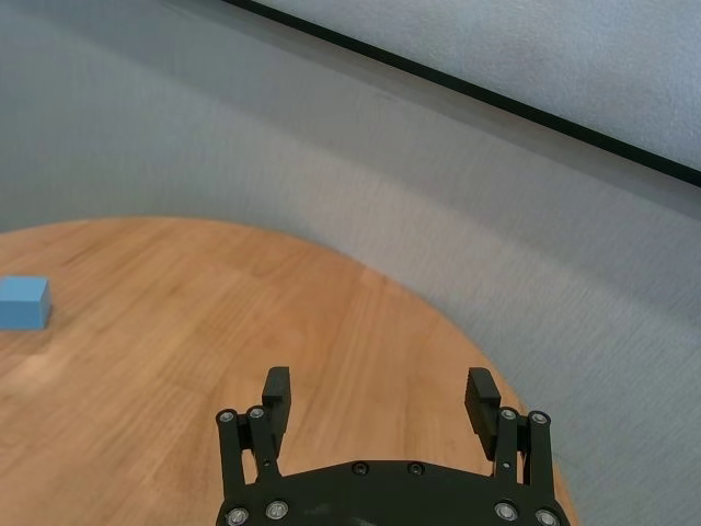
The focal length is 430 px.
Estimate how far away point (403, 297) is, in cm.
52.6
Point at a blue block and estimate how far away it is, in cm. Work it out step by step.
Location: (25, 295)
Edges: (25, 276), (25, 329)
Size in the image = 329 − 276 = 53 px
Real size ≈ 4.1 cm
Depth = focal length × real size / size in the image = 430 × 4.1 / 53 = 33.3 cm
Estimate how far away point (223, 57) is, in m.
0.538
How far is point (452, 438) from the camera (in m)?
0.368
